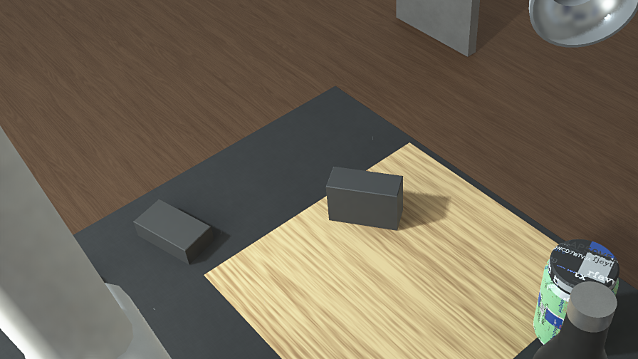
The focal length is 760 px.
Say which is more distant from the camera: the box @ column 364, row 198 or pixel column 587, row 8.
the box @ column 364, row 198
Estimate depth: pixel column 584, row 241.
about 2.3 ft
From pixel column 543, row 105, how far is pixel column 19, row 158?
about 6.2 ft
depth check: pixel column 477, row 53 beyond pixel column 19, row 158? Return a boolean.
true
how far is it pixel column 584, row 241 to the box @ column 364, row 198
about 0.8 ft
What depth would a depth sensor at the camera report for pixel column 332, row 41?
about 8.0 ft
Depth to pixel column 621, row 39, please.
about 7.6 ft
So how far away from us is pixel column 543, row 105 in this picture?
about 7.0 ft
